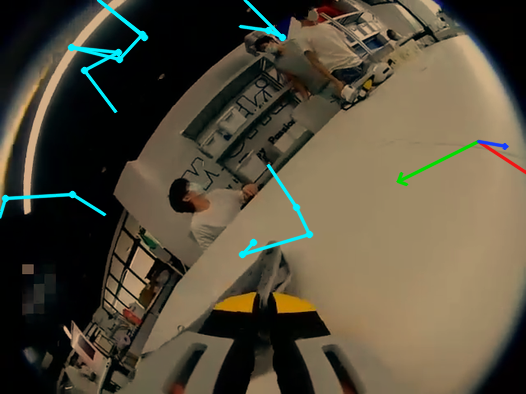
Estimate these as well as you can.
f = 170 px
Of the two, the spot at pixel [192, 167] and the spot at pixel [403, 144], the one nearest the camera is the spot at pixel [403, 144].
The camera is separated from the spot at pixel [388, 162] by 18 cm.
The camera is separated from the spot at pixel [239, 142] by 232 cm.
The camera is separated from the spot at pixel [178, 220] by 245 cm.
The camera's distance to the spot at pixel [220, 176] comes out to 241 cm.
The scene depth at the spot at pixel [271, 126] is 231 cm.
